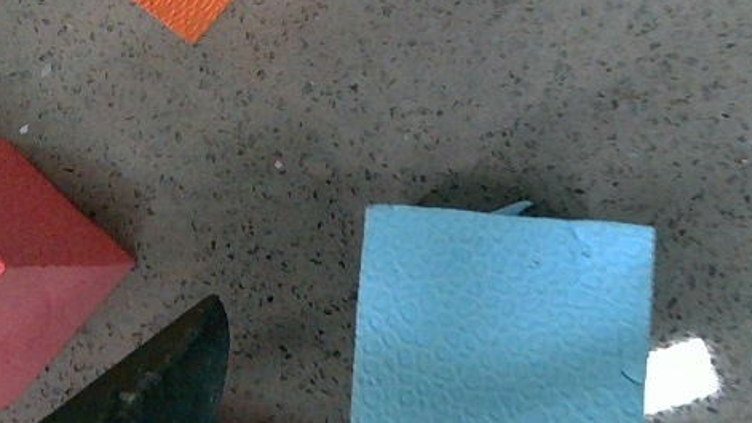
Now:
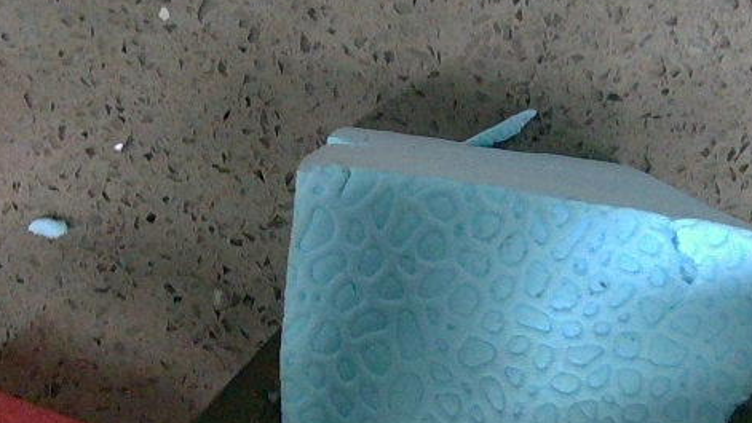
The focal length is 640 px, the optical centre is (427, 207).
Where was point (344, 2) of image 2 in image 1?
[391, 146]
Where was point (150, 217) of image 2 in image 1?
[270, 298]
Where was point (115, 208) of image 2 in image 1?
[247, 293]
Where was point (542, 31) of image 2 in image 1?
[523, 152]
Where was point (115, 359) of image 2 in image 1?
[245, 403]
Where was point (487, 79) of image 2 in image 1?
[490, 186]
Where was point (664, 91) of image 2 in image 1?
[615, 184]
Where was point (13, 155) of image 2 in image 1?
[182, 262]
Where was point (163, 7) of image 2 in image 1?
[278, 160]
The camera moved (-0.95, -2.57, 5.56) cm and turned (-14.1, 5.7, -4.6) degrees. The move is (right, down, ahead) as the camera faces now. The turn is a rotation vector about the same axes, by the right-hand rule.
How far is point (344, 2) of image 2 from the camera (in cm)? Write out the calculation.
Same point in image 1: (391, 146)
Lens distortion: small
Corrected for the turn = (391, 146) rotated by (14.1, -5.7, 4.6) degrees = (334, -27)
Shift in y = -27 - 2 = -29 px
Pixels from centre = -27 - 207 = -234 px
Depth = (focal length * move down - pixels from centre * move ahead) / shift = (640 * (-2.57) - (-234) * 5.56) / (-29) = (-1644.8 - (-1301.04)) / (-29) = -343.76 / (-29) = 11.9 cm
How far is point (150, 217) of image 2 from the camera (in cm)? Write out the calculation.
Same point in image 1: (270, 298)
Lens distortion: small
Corrected for the turn = (270, 298) rotated by (14.1, -5.7, 4.6) degrees = (200, 124)
Shift in y = 124 - 217 = -93 px
Pixels from centre = 124 - 207 = -83 px
Depth = (focal length * move down - pixels from centre * move ahead) / shift = (640 * (-2.57) - (-83) * 5.56) / (-93) = (-1644.8 - (-461.48)) / (-93) = -1183.32 / (-93) = 12.7 cm
